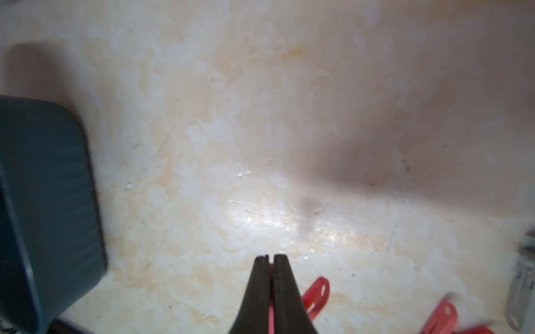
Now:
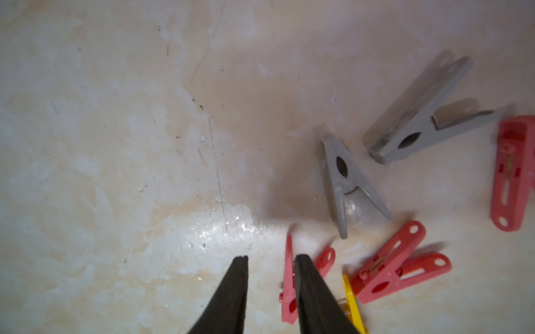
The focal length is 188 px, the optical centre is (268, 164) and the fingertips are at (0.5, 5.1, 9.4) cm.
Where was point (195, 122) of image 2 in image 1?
[396, 178]
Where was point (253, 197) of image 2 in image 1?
[423, 256]
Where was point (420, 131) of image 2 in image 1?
out of view
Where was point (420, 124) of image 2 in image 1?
out of view
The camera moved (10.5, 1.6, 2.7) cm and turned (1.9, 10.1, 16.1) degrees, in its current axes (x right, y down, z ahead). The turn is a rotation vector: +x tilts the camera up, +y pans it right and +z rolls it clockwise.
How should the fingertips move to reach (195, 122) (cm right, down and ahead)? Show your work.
Match in image 1: (396, 178)
Lens distortion: small
With the camera's turn undone = (396, 178) rotated by (-1.9, -10.1, -16.1) degrees = (352, 154)
Shift in x = 352 - 195 = 157 px
Pixels from centre = 352 - 268 = 84 px
Depth = (focal length * move right - pixels from centre * move ahead) / shift = (188 * 10.5 - 84 * 2.7) / 157 = (1974 - 226.8) / 157 = 1747.2 / 157 = 11.1 cm
Right of the camera ≈ -4.3 cm
Down from the camera ≈ -2.3 cm
From the fingertips = (right, down, depth) - fingertips = (-4.3, -2.3, 11.1) - (0.5, 5.1, 9.4) = (-4.8, -7.4, 1.7) cm
If I closed now, would that point be between the fingertips? no
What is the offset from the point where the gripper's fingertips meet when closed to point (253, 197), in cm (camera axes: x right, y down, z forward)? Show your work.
Match in image 1: (423, 256)
Lens distortion: small
With the camera's turn undone = (423, 256) rotated by (-1.9, -10.1, -16.1) degrees = (393, 214)
Shift in x = 393 - 253 = 140 px
Pixels from centre = 393 - 268 = 125 px
Depth = (focal length * move right - pixels from centre * move ahead) / shift = (188 * 10.5 - 125 * 2.7) / 140 = (1974 - 337.5) / 140 = 1636.5 / 140 = 11.7 cm
Right of the camera = (x - centre x) * depth / focal length = (253 - 268) * 11.7 / 188 = -0.9 cm
Down from the camera = (y - centre y) * depth / focal length = (197 - 164) * 11.7 / 188 = 2.1 cm
From the fingertips = (right, down, depth) - fingertips = (-0.9, 2.1, 11.7) - (0.5, 5.1, 9.4) = (-1.4, -3.0, 2.3) cm
If I closed now, would that point be between the fingertips? no
